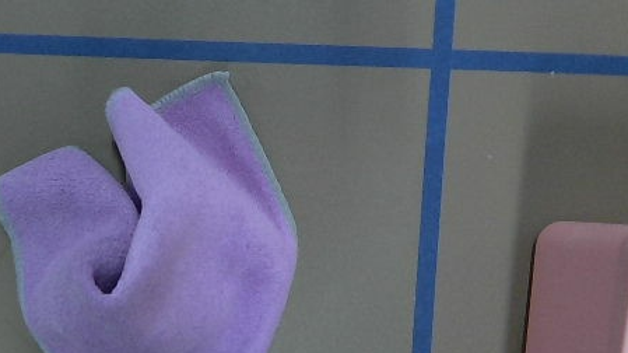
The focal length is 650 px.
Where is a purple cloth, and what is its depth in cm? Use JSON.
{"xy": [155, 279], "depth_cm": 26.8}
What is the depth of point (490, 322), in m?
0.341
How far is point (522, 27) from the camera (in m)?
0.329
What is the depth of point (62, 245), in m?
0.330
